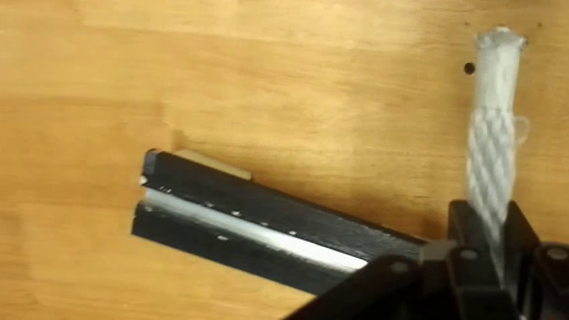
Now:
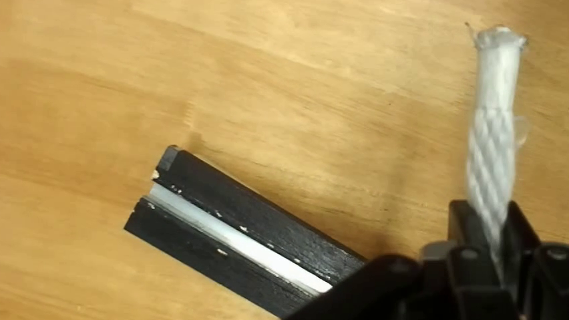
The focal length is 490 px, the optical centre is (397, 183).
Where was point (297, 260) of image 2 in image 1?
[294, 233]
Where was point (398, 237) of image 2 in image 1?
[392, 189]
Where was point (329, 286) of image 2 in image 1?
[326, 251]
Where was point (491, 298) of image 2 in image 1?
on the gripper
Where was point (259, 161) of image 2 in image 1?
[242, 144]
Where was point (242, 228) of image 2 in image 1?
[235, 213]
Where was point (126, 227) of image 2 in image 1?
[133, 231]
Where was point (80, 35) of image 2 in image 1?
[47, 60]
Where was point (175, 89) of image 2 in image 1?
[146, 93]
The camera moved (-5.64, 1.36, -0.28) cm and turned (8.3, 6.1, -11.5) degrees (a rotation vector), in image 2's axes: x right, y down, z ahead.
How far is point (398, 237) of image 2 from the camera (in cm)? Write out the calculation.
Match in image 1: (392, 189)
Lens distortion: small
With the camera's turn undone = (392, 189) rotated by (-8.3, -6.1, 11.5) degrees = (331, 254)
Disparity in x = 331 − 398 = -67 px
Pixels from centre = 331 − 397 = -66 px
Depth = (focal length × move right − pixels from centre × move ahead) ÷ disparity = (490 × (-5.64) − (-66) × (-0.28)) ÷ (-67) = (-2763.6 − 18.48) ÷ (-67) = -2782.08 ÷ (-67) = 41.5 cm
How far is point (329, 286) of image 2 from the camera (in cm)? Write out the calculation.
Match in image 1: (326, 251)
Lens distortion: small
With the camera's turn undone = (326, 251) rotated by (-8.3, -6.1, 11.5) degrees = (249, 305)
Disparity in x = 249 − 329 = -80 px
Pixels from centre = 249 − 397 = -148 px
Depth = (focal length × move right − pixels from centre × move ahead) ÷ disparity = (490 × (-5.64) − (-148) × (-0.28)) ÷ (-80) = (-2763.6 − 41.44) ÷ (-80) = -2805.04 ÷ (-80) = 35.1 cm
